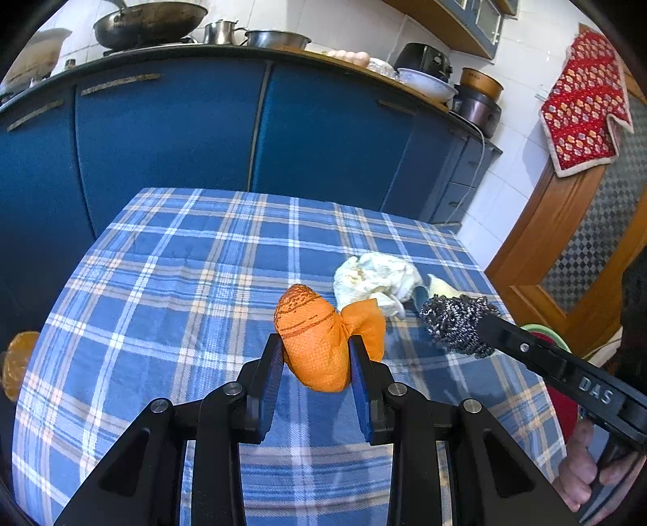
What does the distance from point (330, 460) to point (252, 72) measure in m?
0.560

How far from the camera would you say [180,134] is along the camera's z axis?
0.361 m

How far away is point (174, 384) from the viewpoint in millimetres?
143

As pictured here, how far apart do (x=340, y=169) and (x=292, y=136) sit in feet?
0.583

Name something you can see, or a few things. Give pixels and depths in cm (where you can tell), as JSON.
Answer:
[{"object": "scourer", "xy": [459, 324], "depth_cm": 15.1}, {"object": "orange mesh-textured pouch", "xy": [313, 344]}]

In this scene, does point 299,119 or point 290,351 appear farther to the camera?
point 299,119

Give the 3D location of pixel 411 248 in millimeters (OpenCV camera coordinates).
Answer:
(135, -40, 342)

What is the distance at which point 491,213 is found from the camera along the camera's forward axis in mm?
1113

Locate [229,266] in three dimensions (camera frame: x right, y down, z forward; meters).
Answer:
(-0.088, -0.011, 0.238)

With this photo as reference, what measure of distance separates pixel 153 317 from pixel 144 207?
199mm

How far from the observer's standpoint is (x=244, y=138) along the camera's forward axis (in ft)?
1.438

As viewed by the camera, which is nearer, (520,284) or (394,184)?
(394,184)

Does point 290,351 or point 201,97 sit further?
point 201,97

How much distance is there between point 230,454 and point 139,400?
132mm

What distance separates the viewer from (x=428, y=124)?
0.640 m

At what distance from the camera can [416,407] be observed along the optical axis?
0.068m

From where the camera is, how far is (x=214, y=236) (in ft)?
0.876

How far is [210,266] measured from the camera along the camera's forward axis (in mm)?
233
